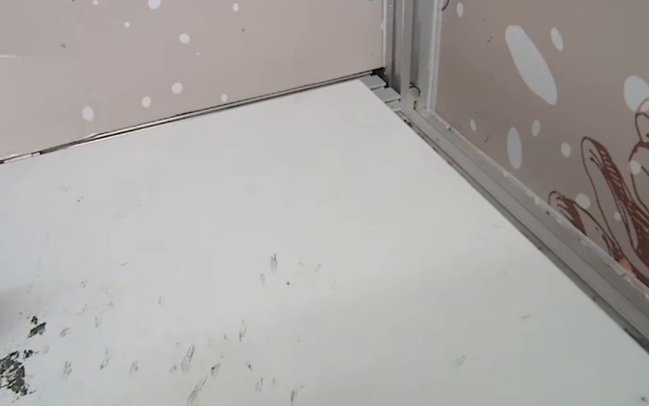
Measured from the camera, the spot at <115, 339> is 26.3 centimetres away.
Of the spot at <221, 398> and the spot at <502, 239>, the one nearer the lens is the spot at <221, 398>.
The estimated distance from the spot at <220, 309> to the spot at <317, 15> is 30.3 centimetres.
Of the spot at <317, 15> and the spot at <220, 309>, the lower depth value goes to the spot at <220, 309>.
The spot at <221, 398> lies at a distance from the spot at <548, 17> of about 30.1 centimetres.
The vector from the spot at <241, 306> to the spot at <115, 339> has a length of 6.5 centimetres.
